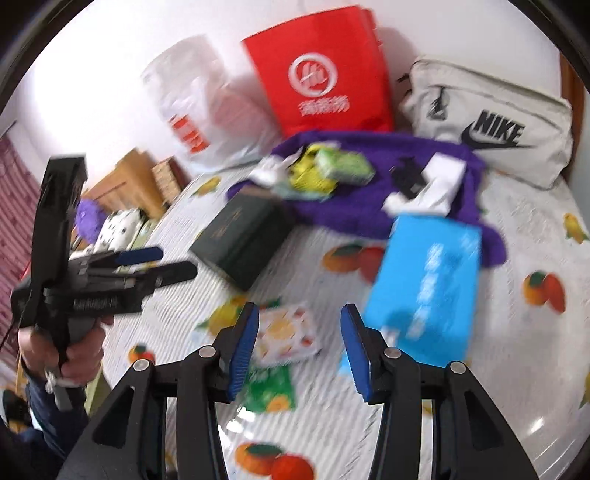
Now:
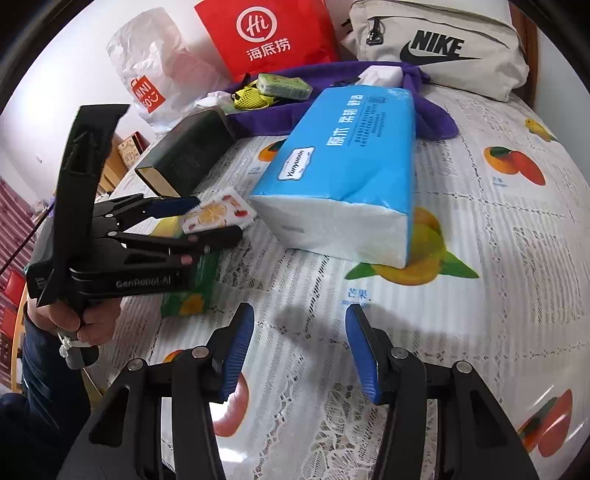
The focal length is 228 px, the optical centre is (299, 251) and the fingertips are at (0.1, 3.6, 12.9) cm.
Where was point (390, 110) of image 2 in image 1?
[463, 278]
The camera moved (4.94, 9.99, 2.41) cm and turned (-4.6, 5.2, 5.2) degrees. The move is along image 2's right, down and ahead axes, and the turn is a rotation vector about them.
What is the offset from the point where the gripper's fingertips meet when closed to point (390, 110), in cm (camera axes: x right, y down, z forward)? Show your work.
In image 1: (463, 278)
Lens distortion: too large to triangulate
Depth by eye ≈ 12.9 cm
Right of the camera ≈ 6.4 cm
Down from the camera ≈ -10.0 cm
From the fingertips = (right, down, depth) − fingertips = (6.4, -10.0, 12.9) − (0.1, 3.6, 12.9) = (6.3, -13.6, 0.0) cm
Between the fingers? no
